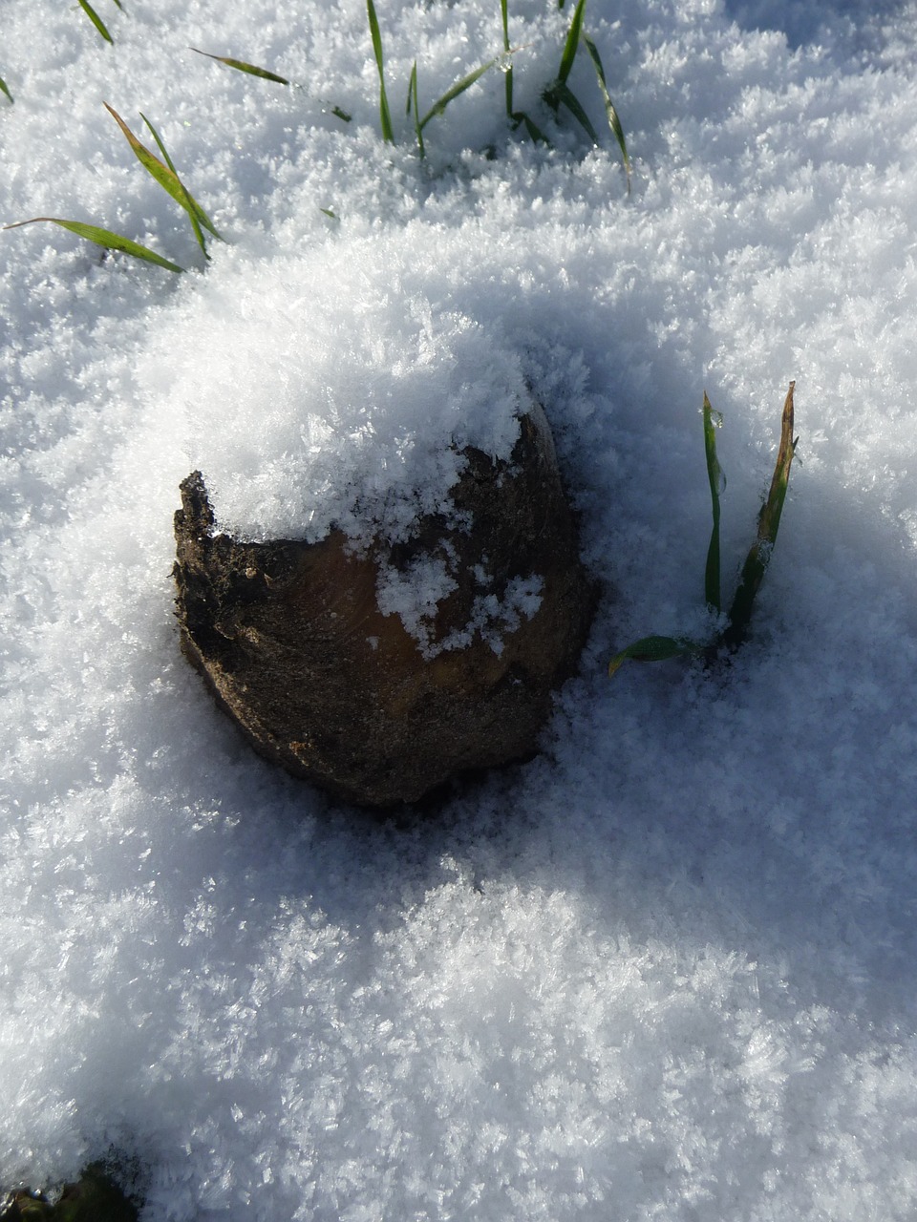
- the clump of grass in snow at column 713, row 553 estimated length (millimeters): 63
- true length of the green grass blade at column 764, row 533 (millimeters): 58
